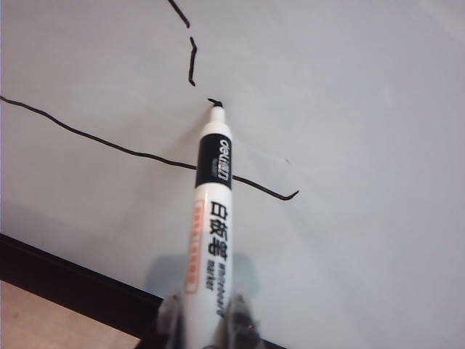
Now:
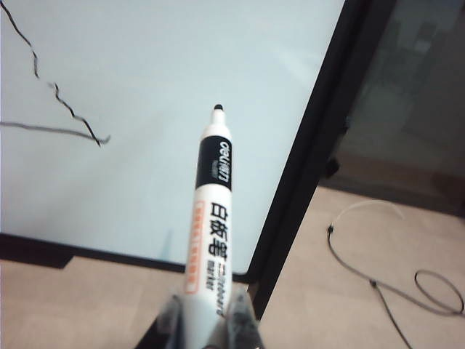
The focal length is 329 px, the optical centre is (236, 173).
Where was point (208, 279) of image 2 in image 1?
moved
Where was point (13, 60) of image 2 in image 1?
[154, 50]
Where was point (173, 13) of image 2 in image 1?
out of view
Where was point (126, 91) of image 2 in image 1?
[355, 117]
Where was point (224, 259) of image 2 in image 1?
on the gripper
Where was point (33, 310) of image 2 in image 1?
hidden
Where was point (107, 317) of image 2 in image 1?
hidden
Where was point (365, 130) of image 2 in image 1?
out of view
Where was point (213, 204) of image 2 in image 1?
moved
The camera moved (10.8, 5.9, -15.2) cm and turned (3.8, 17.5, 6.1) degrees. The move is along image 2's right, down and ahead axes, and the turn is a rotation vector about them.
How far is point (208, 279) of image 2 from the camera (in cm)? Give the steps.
In image 1: it moved, so can't triangulate
Depth ≈ 9.4 cm
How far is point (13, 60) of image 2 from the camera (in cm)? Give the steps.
In image 1: (154, 50)
Lens distortion: small
Without the rotation = (154, 50) rotated by (-3.8, -17.5, -6.1) degrees = (24, 75)
Disparity in y = 75 - 60 = 15 px
Pixels from centre = 75 - 173 = -98 px
Depth = (focal length × move down - pixels from centre × move ahead) / disparity = (329 × 5.9 - (-98) × (-15.2)) / 15 = (1941.1 - 1489.6) / 15 = 451.5 / 15 = 30.1 cm
